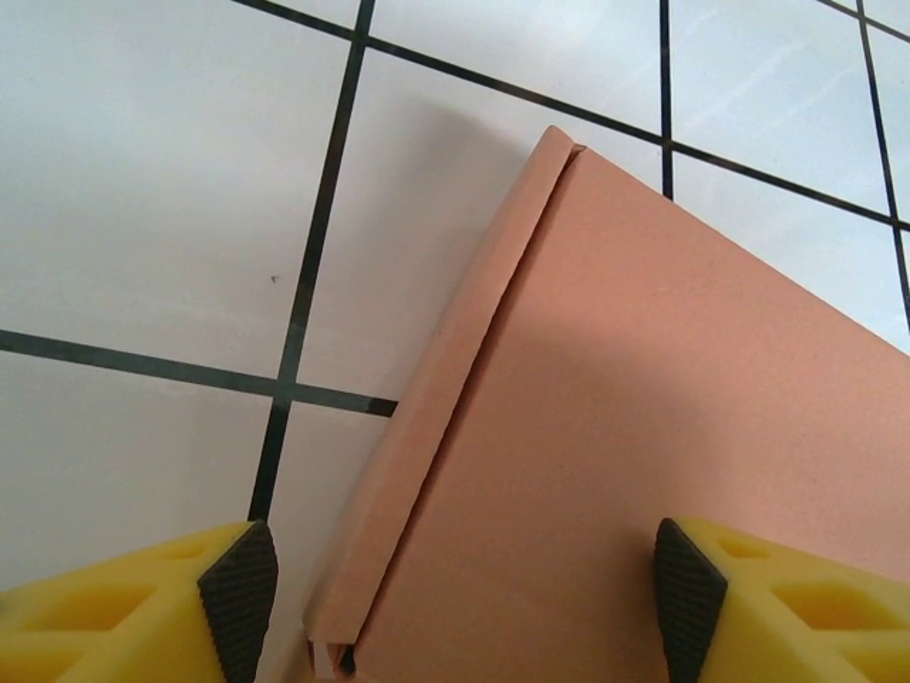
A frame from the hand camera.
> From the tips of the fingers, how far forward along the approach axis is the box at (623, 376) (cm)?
1.5 centimetres
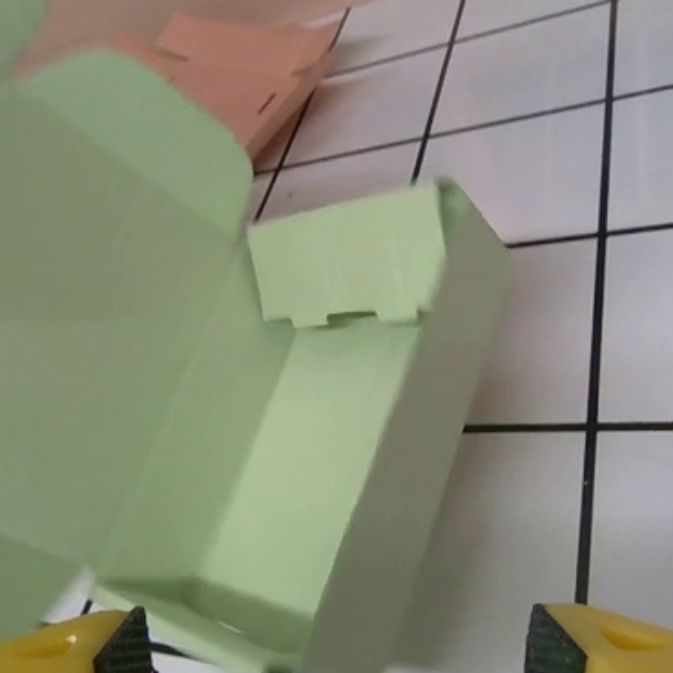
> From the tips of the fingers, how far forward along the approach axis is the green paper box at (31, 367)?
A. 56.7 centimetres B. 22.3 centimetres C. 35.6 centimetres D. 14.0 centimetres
D.
